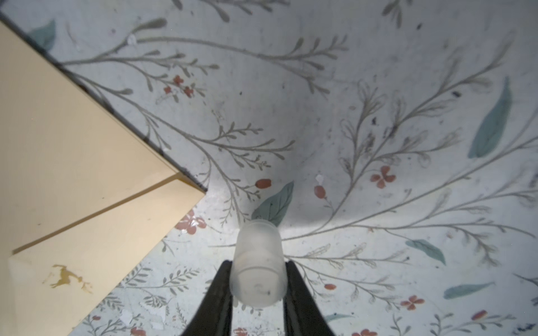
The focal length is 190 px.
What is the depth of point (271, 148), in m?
0.093
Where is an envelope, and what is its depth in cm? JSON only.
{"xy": [94, 196], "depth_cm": 10.2}
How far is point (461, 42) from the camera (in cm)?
7.6
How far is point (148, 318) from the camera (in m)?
0.143
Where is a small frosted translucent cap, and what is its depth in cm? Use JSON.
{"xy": [258, 278], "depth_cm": 7.2}
